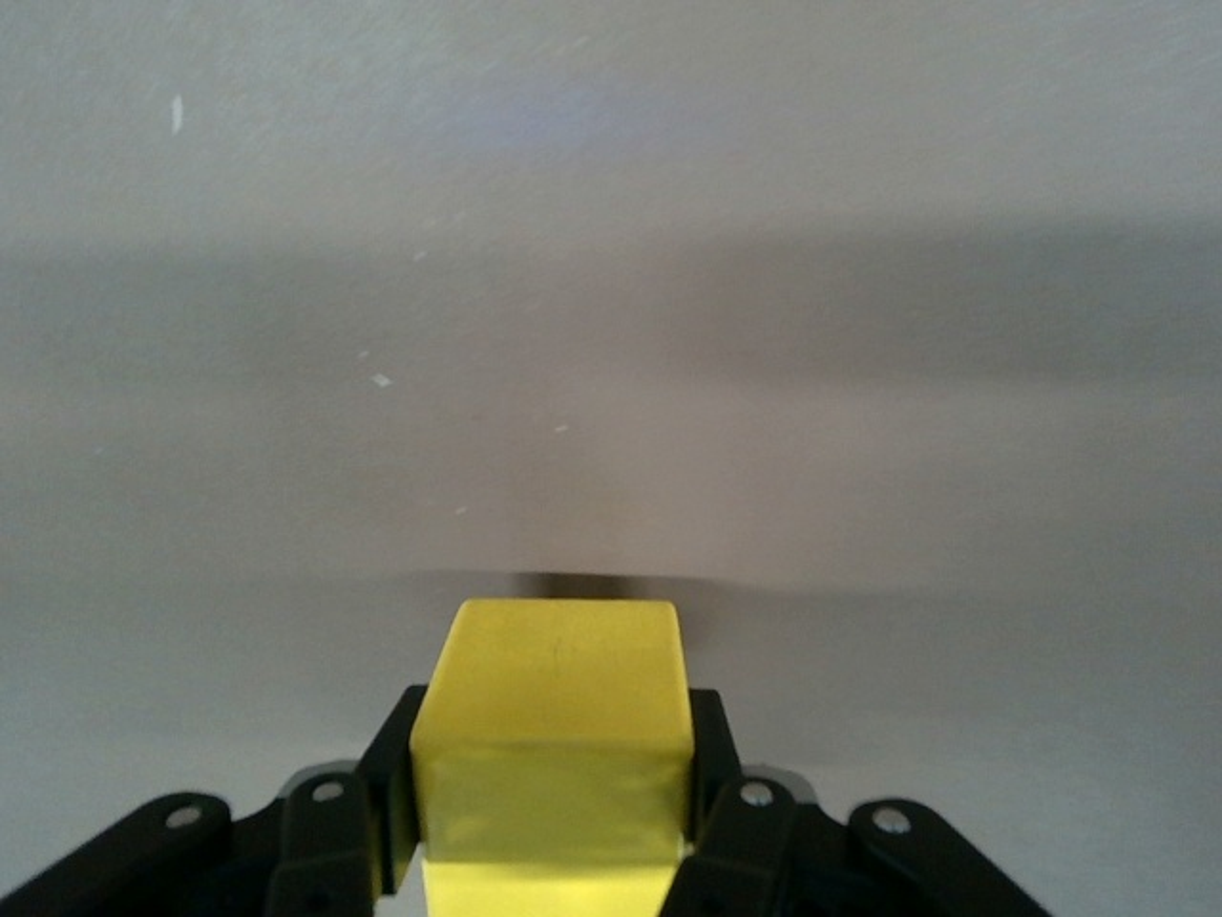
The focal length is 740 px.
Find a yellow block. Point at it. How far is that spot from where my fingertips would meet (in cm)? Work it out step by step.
Where the fingertips would meet: pixel (567, 730), depth ~ 16.4 cm
Yellow block: pixel (554, 726), depth ~ 13.0 cm
Forward = object depth - fingertip depth = 13.0 - 16.4 = -3.4 cm
Right of the fingertips ~ 0.0 cm
Down from the fingertips ~ -1.3 cm
Straight-line distance = sqrt(forward**2 + right**2 + down**2) = sqrt((-3.4)**2 + 0.0**2 + (-1.3)**2) = 3.6 cm
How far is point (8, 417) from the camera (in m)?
0.19
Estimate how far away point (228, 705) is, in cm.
21.9
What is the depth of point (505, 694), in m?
0.14
